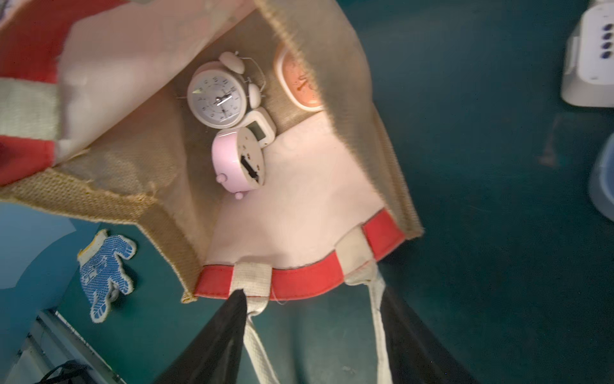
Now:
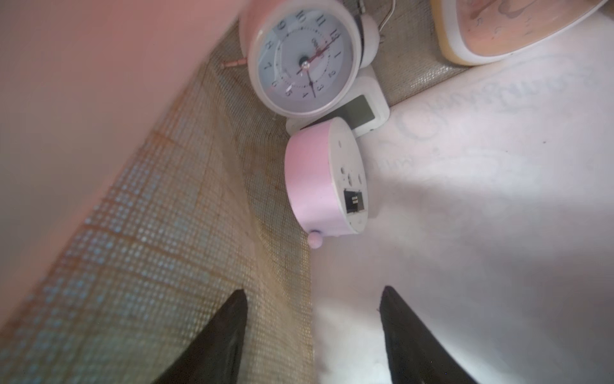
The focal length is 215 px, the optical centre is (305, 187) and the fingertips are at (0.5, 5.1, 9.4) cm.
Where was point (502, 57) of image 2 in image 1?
[318, 107]
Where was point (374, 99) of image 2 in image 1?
[262, 123]
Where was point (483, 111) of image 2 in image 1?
[316, 135]
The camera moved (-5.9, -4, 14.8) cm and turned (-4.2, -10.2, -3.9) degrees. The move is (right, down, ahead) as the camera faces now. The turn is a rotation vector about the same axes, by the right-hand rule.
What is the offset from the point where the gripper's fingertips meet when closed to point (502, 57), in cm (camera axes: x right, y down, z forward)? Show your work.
Same point in image 1: (318, 107)
Lens distortion: small
Corrected for the turn = (318, 107) rotated by (4.2, 10.2, 3.9) degrees = (365, 88)
Parallax in x = 365 - 502 = -137 px
Pixels from centre = 365 - 305 = 60 px
Depth = (focal length * move right - pixels from centre * move ahead) / parallax = (215 * (-5.9) - 60 * 14.8) / (-137) = (-1268.5 - 888) / (-137) = -2156.5 / (-137) = 15.7 cm
Right of the camera ~ 14.4 cm
Down from the camera ~ -8.9 cm
From the fingertips = (right, down, depth) - fingertips = (14.4, -8.9, 15.7) - (0.5, 5.1, 9.4) = (13.9, -14.0, 6.3) cm
If I closed now, would that point be between the fingertips? no
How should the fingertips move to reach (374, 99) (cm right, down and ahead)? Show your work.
Same point in image 1: (262, 123)
Lens distortion: small
Corrected for the turn = (262, 123) rotated by (4.2, 10.2, 3.9) degrees = (305, 105)
Parallax in x = 305 - 374 = -69 px
Pixels from centre = 305 - 305 = 0 px
Depth = (focal length * move right - pixels from centre * move ahead) / parallax = (215 * (-5.9) - 0 * 14.8) / (-69) = (-1268.5 - 0) / (-69) = -1268.5 / (-69) = 18.4 cm
Right of the camera ~ 5.9 cm
Down from the camera ~ -7.1 cm
From the fingertips = (right, down, depth) - fingertips = (5.9, -7.1, 18.4) - (0.5, 5.1, 9.4) = (5.4, -12.2, 9.0) cm
If I closed now, would that point be between the fingertips? no
